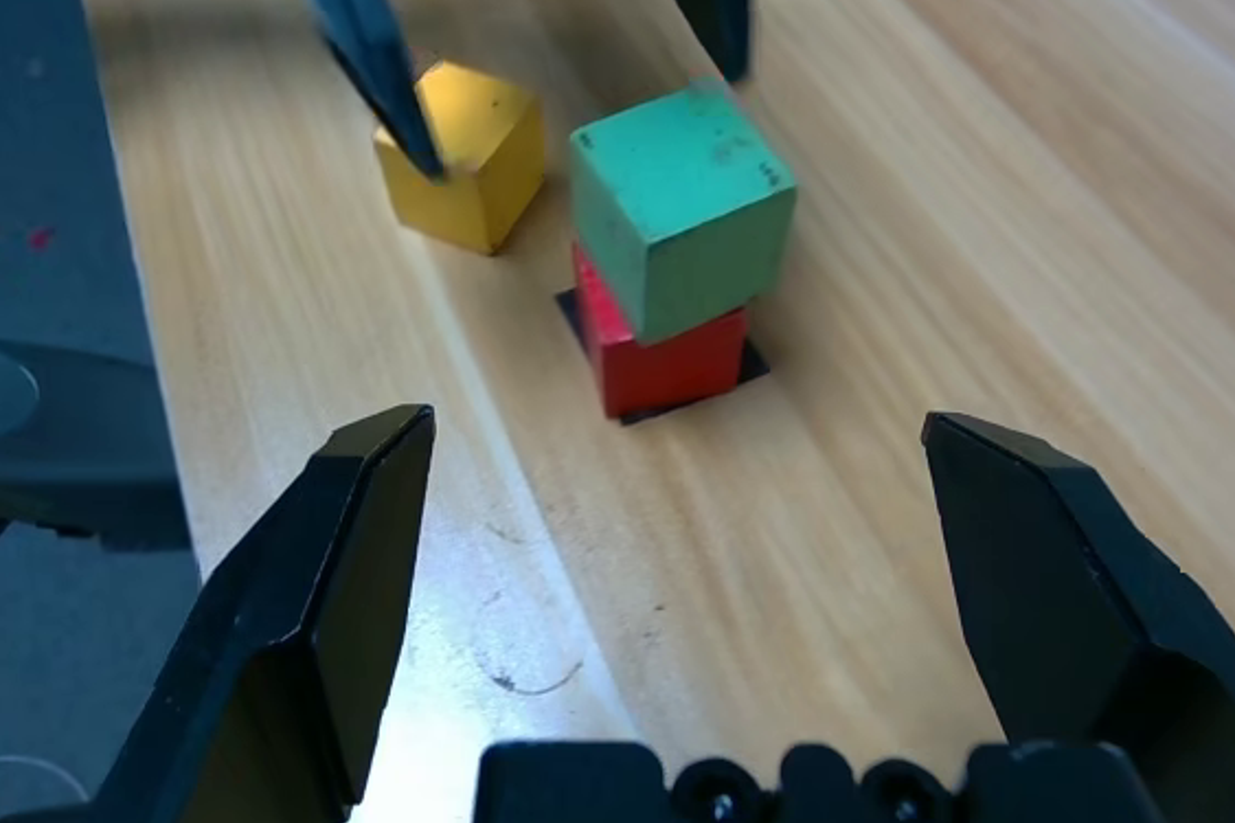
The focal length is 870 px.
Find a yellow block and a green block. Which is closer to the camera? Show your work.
Yellow block: pixel (490, 134), depth ≈ 26.3 cm
Green block: pixel (685, 198), depth ≈ 19.3 cm
Depths: 19.3 < 26.3
Closer: green block
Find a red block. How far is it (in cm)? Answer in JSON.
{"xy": [694, 365], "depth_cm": 23.9}
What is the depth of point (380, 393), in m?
0.259
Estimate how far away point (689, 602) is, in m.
0.223
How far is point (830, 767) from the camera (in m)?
0.062
